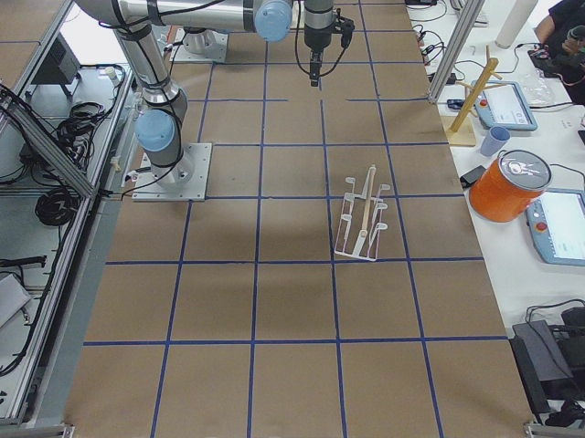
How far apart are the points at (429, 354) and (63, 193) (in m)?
2.035
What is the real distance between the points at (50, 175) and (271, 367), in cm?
181.2
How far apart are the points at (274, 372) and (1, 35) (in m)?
1.972
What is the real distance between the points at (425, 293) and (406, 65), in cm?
105.5
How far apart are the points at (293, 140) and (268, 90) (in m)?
0.308
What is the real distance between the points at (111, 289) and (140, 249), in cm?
14.4
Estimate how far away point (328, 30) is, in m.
0.865
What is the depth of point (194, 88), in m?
1.456
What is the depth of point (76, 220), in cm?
187.7
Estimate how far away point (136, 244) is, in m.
1.093
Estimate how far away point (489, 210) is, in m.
1.170
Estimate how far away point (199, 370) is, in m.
0.910
